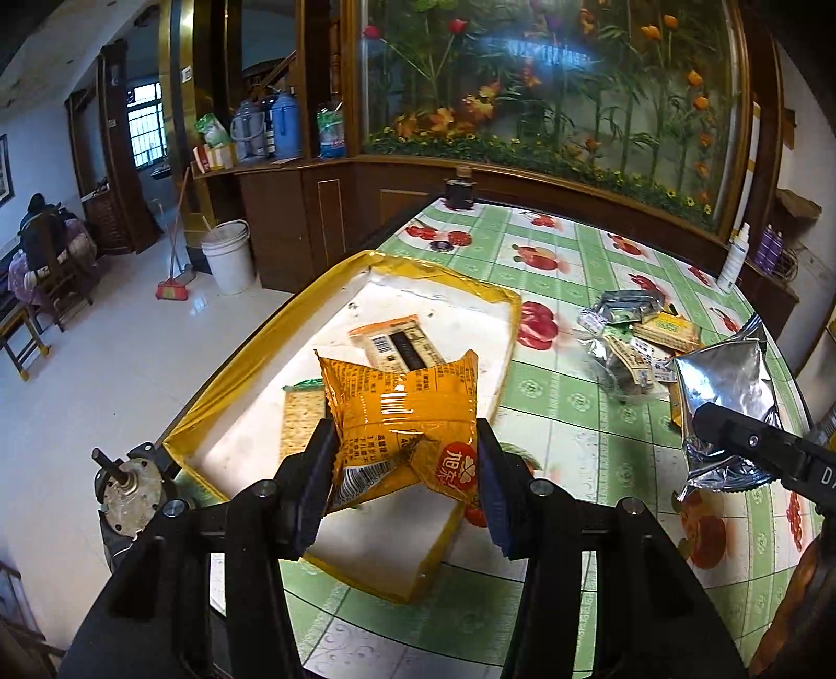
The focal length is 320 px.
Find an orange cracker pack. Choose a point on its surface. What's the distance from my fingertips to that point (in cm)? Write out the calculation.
Where the fingertips would meet: at (401, 427), depth ≈ 13.1 cm
Orange cracker pack: at (405, 428), depth ≈ 10.4 cm
Forward = object depth - fingertip depth = 10.4 - 13.1 = -2.7 cm
Right of the fingertips ≈ 0.1 cm
Down from the fingertips ≈ -0.7 cm
Straight-line distance = √(forward² + right² + down²) = √((-2.7)² + 0.1² + (-0.7)²) = 2.8 cm
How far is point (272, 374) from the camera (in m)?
0.27
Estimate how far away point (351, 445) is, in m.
0.10
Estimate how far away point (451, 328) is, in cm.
32.5
